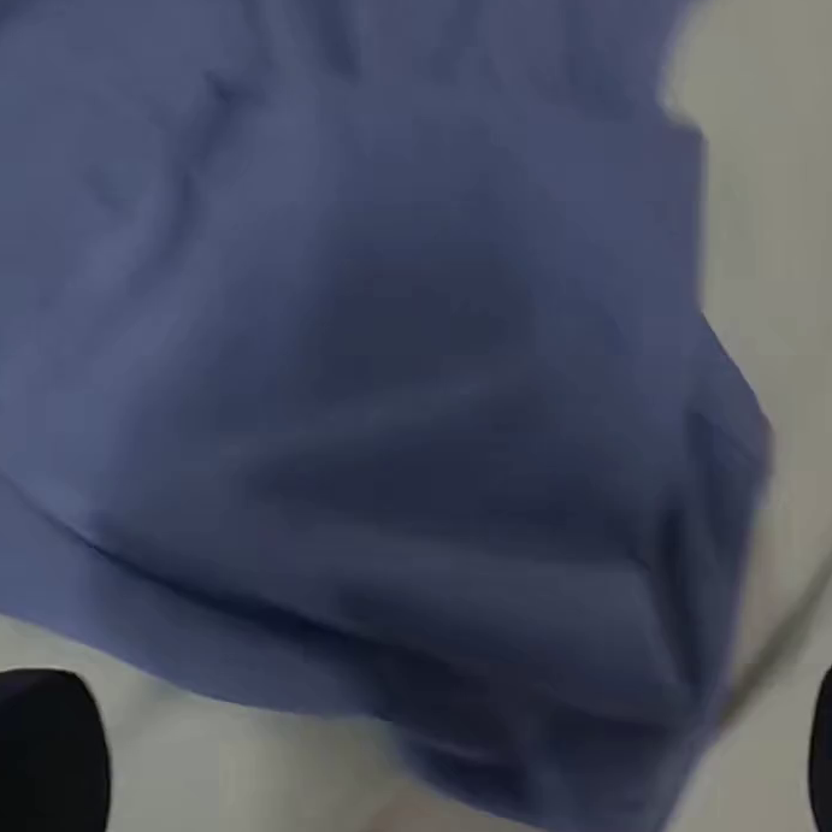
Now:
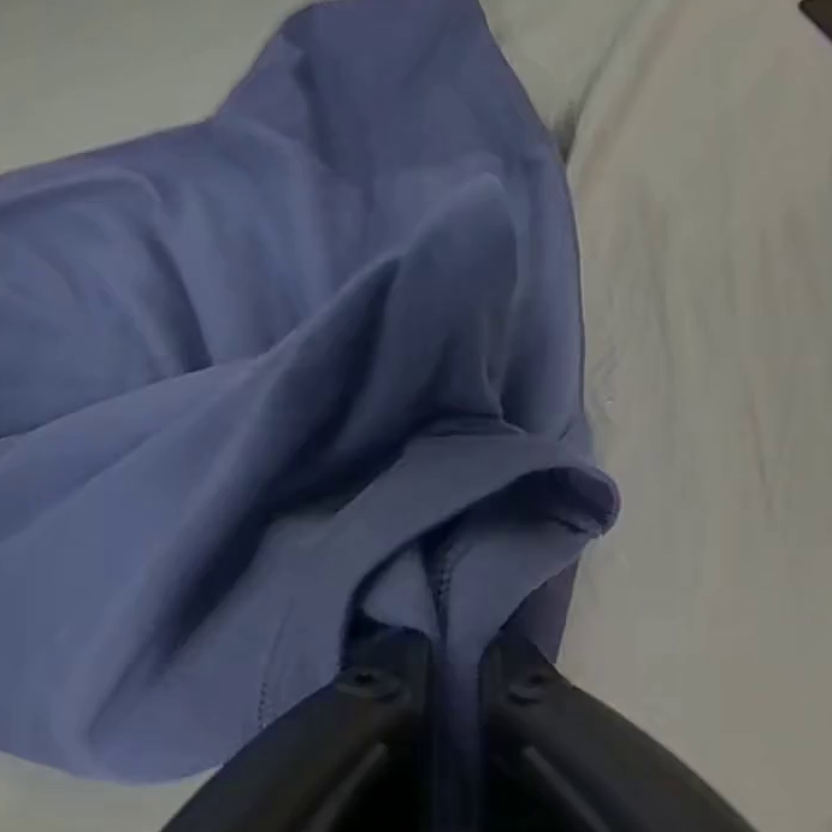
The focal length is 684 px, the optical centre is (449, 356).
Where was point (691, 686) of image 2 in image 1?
[796, 202]
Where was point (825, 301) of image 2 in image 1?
out of view
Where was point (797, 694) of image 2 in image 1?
out of view
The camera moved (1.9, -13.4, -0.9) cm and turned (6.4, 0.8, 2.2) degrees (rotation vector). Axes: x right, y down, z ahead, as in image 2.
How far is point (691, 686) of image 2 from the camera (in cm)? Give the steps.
Same point in image 1: (796, 202)
Lens distortion: too large to triangulate
Estimated depth ~ 19.4 cm
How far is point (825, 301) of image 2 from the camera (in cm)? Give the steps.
Same point in image 1: out of view, so can't triangulate
Estimated depth ~ 24.8 cm
